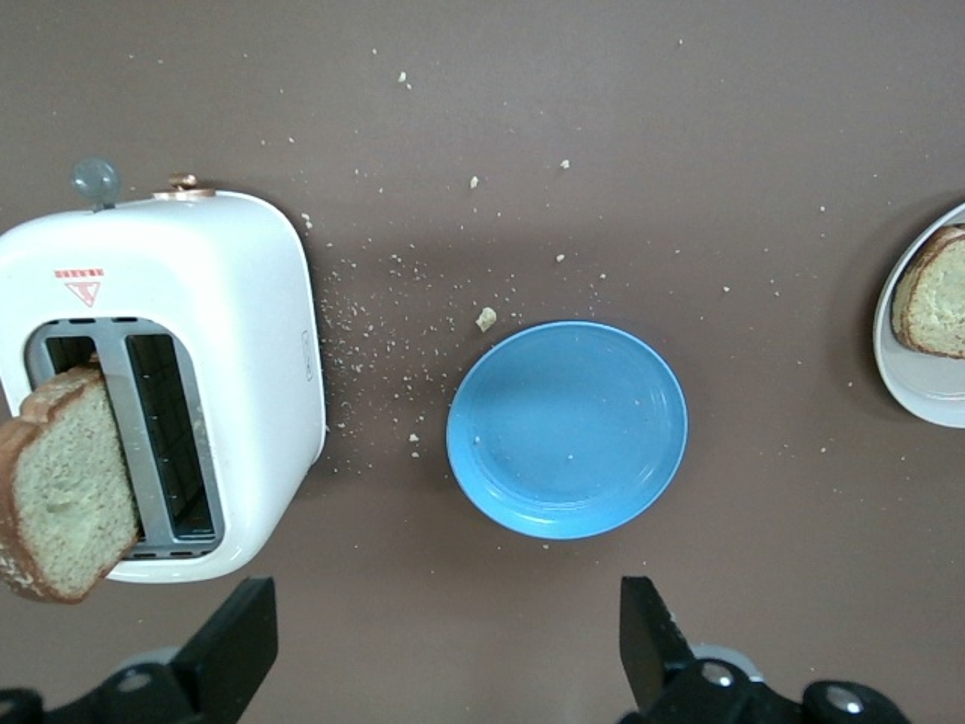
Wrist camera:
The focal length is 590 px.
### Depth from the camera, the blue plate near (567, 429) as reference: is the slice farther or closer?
closer

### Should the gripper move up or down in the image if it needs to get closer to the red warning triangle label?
up

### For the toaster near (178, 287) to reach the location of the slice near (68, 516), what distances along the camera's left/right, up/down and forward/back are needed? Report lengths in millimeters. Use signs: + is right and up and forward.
[-55, -116, -2]

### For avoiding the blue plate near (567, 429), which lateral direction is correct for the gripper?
left

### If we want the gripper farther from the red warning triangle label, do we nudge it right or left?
right

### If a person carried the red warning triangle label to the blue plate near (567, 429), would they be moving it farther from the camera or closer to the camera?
farther

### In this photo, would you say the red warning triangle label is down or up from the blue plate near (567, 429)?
up

